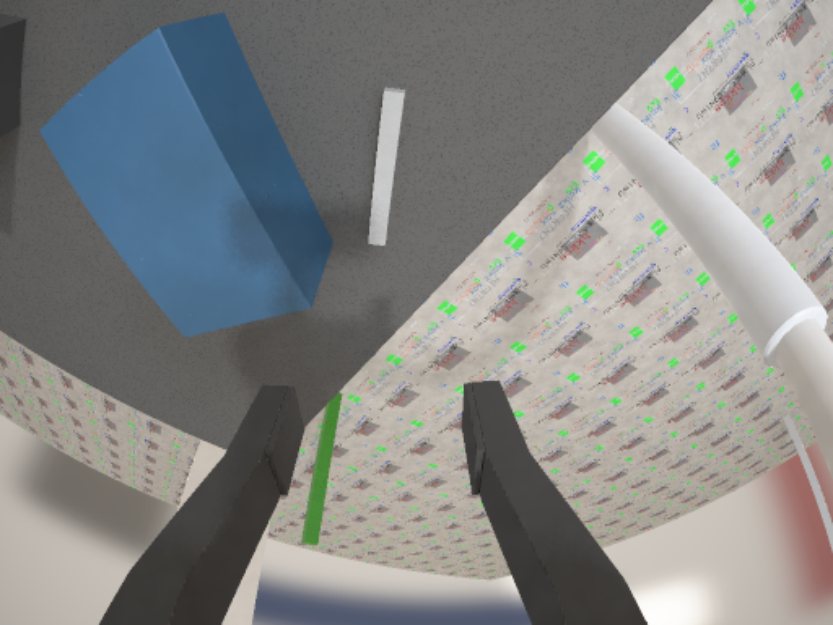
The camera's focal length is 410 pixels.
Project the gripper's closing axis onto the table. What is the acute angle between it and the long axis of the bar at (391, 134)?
81°.
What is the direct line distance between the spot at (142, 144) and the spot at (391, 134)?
13 cm.
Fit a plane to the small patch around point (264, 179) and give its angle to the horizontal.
90°.
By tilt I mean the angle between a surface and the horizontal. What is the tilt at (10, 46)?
90°.
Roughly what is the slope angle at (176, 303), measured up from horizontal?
0°.
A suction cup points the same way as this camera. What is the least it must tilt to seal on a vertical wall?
46°.
